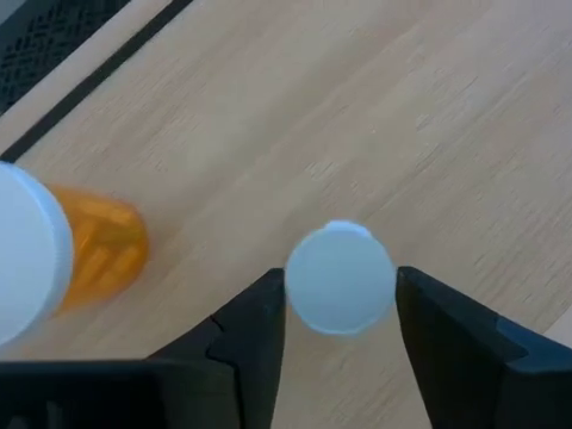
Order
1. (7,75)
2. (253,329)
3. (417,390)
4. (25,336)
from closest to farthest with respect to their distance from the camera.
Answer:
1. (253,329)
2. (25,336)
3. (417,390)
4. (7,75)

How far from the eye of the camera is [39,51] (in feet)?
1.574

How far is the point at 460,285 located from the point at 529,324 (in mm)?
33

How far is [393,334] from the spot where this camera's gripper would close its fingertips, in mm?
58

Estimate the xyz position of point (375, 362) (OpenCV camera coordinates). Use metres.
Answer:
(0.036, 0.059, 0.151)

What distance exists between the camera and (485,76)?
0.506ft

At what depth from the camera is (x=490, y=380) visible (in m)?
0.059

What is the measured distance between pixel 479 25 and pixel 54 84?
19.7cm

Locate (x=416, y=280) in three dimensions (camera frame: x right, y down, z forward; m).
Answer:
(0.032, 0.016, 0.092)

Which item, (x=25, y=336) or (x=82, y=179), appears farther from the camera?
(x=82, y=179)

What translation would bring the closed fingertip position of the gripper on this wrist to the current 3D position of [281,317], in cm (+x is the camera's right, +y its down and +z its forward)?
(-1.7, 0.4, -1.8)

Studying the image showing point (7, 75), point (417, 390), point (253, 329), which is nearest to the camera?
point (253, 329)

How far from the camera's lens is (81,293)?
11.8 centimetres

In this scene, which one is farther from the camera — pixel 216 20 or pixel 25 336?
pixel 216 20

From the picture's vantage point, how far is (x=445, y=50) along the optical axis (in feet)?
0.508

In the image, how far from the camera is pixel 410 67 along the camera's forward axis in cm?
15.5

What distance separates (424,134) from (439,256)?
50 mm

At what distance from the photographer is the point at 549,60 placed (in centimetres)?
15.4

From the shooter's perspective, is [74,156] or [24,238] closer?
[24,238]

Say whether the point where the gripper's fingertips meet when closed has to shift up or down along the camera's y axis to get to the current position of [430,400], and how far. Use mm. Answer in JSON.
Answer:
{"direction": "down", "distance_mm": 20}

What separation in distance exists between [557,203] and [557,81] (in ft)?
0.166

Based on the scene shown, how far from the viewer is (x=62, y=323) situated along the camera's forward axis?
15.5 centimetres

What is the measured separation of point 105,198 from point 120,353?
0.061 meters

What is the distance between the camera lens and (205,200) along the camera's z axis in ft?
0.506

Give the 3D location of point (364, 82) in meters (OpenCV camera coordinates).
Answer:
(0.032, -0.053, 0.155)

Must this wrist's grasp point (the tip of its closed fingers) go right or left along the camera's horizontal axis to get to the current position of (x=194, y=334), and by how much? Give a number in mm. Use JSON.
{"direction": "left", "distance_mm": 32}

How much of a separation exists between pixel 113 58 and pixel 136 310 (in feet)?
0.381
